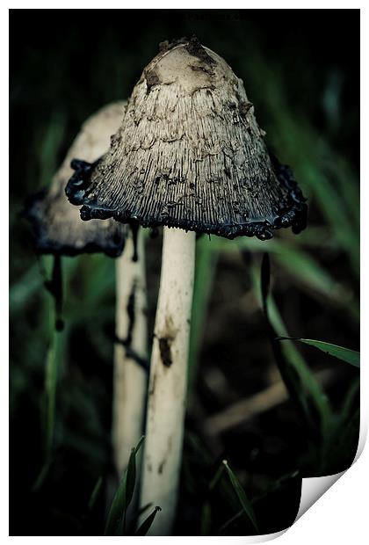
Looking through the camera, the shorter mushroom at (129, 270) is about 28.4cm away.
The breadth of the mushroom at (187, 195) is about 5.3cm.
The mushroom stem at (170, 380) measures 0.9cm across.
